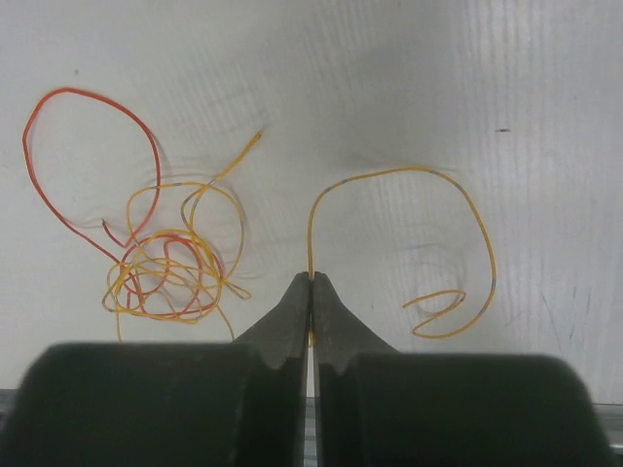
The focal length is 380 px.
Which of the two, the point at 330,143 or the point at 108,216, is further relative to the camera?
the point at 108,216

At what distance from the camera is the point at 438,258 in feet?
0.671

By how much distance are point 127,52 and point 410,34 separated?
14.0 cm

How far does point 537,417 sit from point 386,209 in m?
0.169

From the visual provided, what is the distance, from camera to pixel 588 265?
189mm

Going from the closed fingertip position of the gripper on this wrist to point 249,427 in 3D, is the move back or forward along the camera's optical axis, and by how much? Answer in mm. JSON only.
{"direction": "back", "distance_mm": 112}

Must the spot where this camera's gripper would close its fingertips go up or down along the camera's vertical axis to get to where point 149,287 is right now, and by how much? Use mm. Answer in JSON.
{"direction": "down", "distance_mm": 23}

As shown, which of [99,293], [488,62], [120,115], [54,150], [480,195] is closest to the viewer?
[488,62]

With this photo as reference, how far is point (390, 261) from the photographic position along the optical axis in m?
0.213

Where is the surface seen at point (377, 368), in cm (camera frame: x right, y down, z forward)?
(0.5, 1.2, 3.4)

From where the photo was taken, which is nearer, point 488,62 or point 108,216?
point 488,62

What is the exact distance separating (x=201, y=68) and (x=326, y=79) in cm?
6.3

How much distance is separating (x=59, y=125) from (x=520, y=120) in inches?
9.81

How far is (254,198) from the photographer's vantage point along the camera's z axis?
0.703 feet

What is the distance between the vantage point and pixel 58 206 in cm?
26.0

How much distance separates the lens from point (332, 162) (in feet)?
0.628

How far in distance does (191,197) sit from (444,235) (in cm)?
14.4

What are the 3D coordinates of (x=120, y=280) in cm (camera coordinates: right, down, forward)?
(-14.7, 3.7, 28.2)

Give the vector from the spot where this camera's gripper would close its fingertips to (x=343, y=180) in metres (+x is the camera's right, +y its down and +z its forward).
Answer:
(0.014, -0.044, 0.046)

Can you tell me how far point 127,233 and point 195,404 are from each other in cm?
25.5

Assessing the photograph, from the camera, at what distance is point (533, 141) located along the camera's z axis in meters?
0.166

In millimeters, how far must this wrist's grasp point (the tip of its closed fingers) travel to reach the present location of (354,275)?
79

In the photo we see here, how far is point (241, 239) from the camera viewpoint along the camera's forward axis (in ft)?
0.765

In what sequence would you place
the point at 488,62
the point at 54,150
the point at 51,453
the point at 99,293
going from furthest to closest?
the point at 99,293 > the point at 54,150 > the point at 488,62 > the point at 51,453

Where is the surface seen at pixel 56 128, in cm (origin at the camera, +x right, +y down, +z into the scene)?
(-15.7, -6.1, 22.9)

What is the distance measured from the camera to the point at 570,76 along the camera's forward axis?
15.1 centimetres

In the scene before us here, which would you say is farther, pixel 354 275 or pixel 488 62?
pixel 354 275
